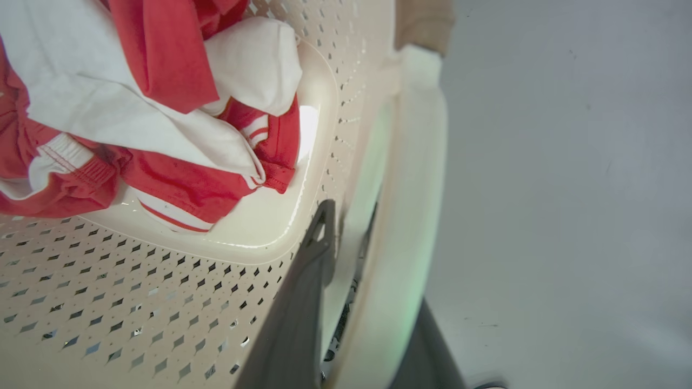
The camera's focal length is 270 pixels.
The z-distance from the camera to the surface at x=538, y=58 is 15.0 inches.
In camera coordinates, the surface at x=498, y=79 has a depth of 15.1 inches.
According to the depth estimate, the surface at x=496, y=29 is 15.0 inches from the camera.
